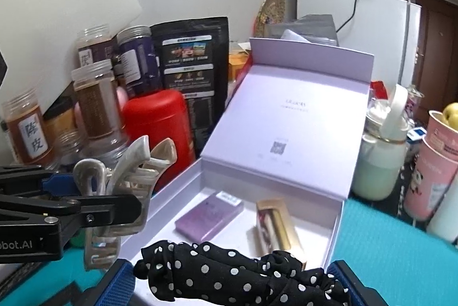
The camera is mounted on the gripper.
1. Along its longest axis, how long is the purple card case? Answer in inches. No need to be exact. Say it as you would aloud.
Four inches
